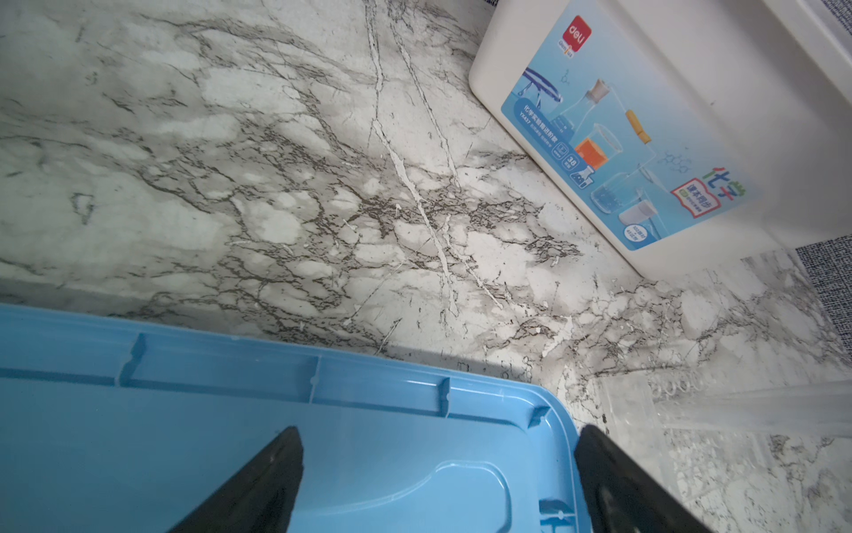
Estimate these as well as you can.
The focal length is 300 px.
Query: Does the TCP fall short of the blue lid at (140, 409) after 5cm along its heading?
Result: nope
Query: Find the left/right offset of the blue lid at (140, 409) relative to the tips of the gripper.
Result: Probably 4.9in left.
